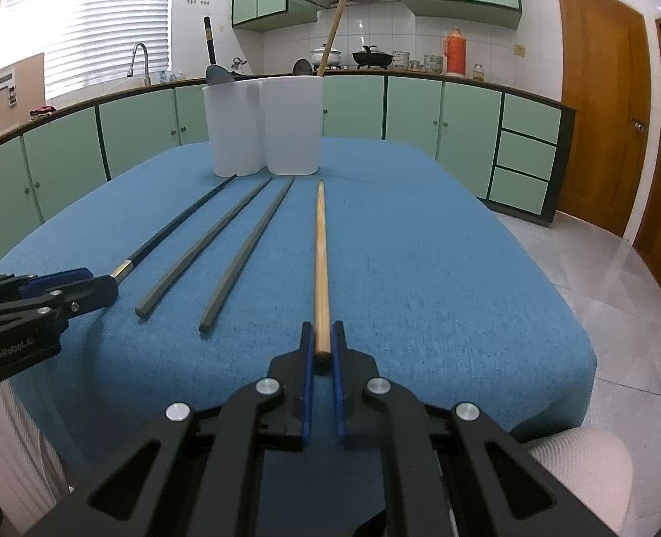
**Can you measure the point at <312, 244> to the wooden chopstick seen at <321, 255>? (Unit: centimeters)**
2.7 cm

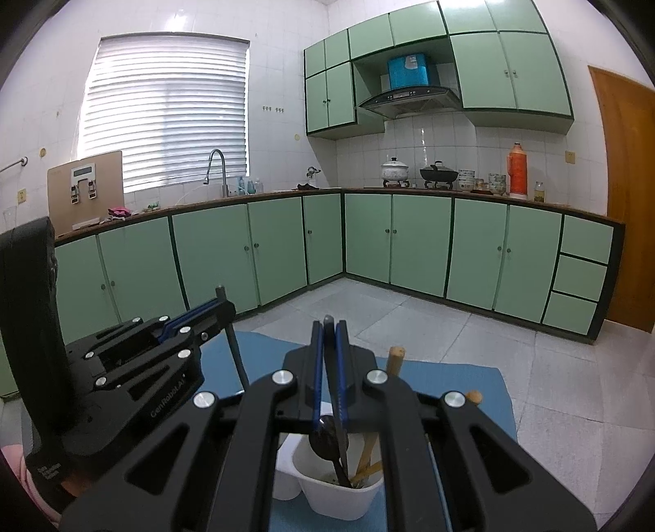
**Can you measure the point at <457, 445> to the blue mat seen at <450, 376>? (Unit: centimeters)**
38.0 cm

